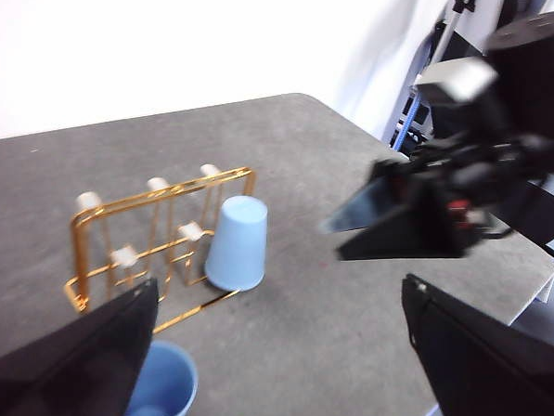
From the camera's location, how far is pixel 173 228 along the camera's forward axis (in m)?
0.687

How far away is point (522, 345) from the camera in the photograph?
8.7 centimetres

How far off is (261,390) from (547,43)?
445 millimetres

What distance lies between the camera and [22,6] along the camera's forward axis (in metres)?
0.662

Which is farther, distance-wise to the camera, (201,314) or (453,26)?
(453,26)

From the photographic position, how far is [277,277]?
650 millimetres

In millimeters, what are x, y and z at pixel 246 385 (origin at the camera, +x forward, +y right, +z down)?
(507, -37, 212)

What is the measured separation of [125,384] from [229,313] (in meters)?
0.484

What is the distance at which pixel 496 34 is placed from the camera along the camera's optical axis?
30.2cm

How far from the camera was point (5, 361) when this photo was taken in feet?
0.273

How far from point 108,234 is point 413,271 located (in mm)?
497

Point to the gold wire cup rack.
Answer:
[88,218]

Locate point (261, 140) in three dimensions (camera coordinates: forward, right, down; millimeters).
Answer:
(946, -35, -152)

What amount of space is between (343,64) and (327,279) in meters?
0.810

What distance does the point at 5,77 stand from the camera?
71.1cm

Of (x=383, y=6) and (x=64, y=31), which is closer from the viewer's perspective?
(x=64, y=31)

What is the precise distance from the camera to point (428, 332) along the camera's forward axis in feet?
0.370

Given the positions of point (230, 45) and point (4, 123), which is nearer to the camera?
point (4, 123)
